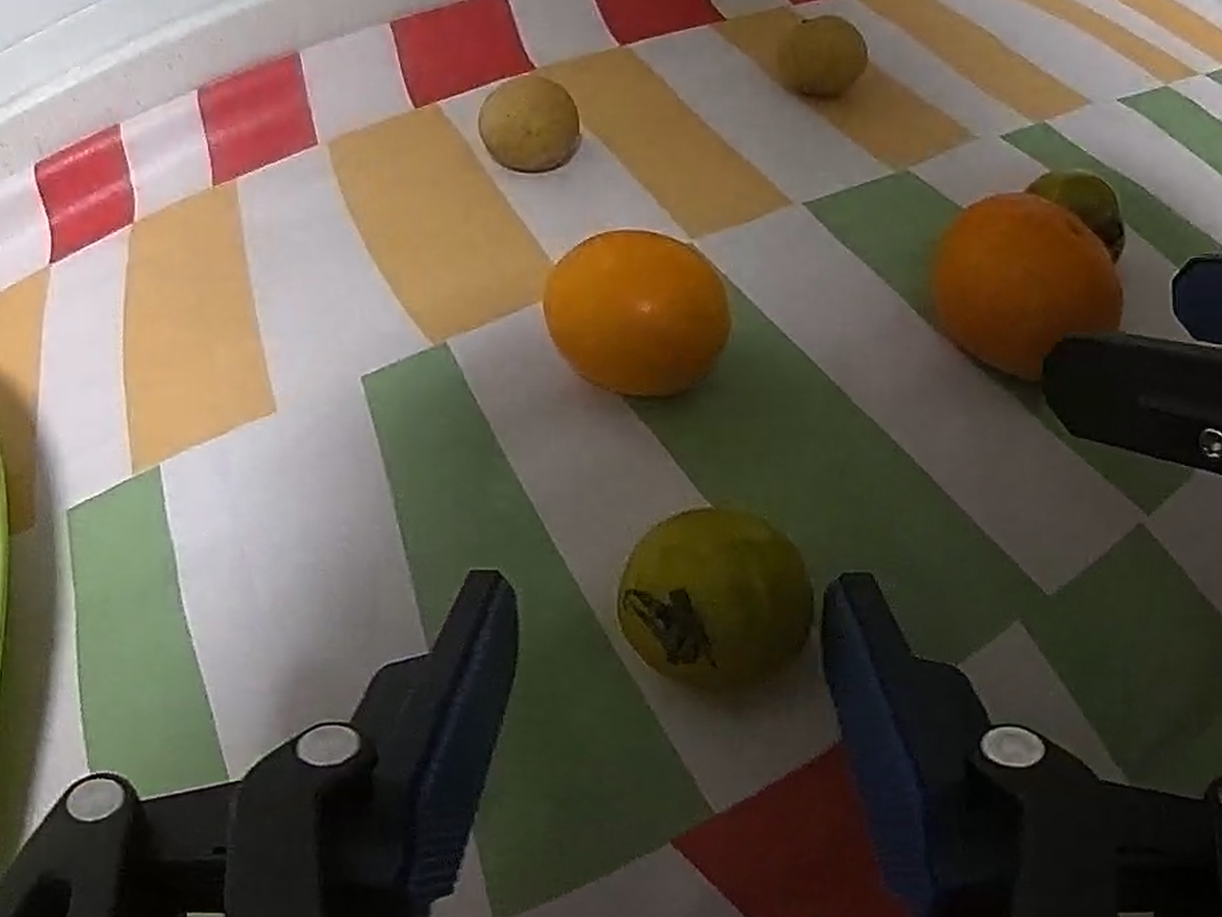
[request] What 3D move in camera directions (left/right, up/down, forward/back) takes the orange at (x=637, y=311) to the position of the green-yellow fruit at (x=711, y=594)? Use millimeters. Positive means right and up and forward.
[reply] [12, -42, -37]
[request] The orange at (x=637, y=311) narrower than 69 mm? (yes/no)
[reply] yes
